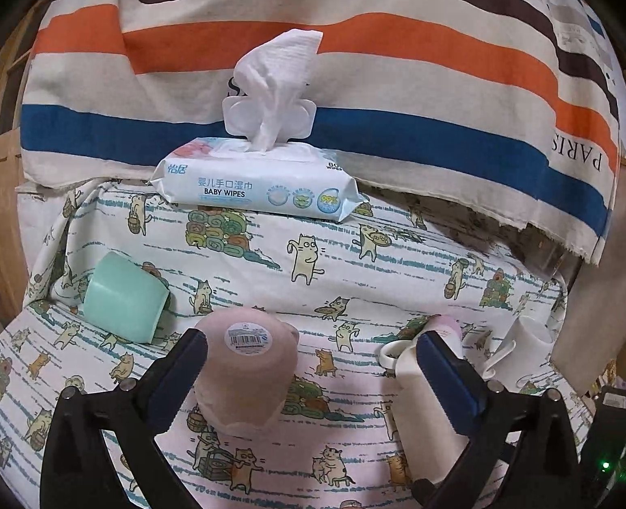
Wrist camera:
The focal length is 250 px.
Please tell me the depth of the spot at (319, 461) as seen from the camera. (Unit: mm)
Roughly 161 mm.

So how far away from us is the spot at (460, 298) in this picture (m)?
About 0.293 m.

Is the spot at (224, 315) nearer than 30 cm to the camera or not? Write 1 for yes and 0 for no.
1

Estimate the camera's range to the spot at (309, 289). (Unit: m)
Its depth is about 0.268 m.

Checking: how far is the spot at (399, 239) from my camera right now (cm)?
Maybe 27.6 cm.

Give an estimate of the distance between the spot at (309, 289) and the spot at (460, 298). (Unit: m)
Roughly 0.206 m in a straight line.

